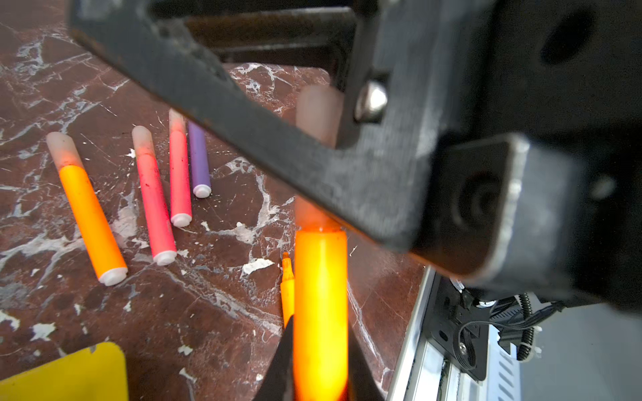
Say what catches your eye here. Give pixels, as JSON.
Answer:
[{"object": "orange pen", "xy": [319, 288]}, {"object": "cap", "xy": [318, 111]}]

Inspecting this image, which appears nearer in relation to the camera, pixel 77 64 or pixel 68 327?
pixel 68 327

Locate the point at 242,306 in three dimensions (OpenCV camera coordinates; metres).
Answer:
(-0.063, 0.082, 0.185)

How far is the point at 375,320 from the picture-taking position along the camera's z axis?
0.221 metres

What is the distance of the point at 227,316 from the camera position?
178 millimetres

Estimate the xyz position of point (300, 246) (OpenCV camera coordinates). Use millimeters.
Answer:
(-6, 12, 64)

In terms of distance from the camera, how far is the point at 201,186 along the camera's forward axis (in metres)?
0.211

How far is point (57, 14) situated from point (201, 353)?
40.7 cm

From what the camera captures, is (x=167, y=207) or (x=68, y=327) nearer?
(x=68, y=327)

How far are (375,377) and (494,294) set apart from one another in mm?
261

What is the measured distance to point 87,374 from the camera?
0.124m

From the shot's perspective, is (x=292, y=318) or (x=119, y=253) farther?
(x=119, y=253)

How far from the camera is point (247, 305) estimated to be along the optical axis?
187 millimetres

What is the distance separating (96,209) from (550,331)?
1.704 feet

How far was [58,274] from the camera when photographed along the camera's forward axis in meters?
0.155

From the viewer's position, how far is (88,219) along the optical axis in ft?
0.547

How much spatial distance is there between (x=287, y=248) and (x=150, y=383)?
12.9 centimetres

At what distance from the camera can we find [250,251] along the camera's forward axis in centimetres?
21.1
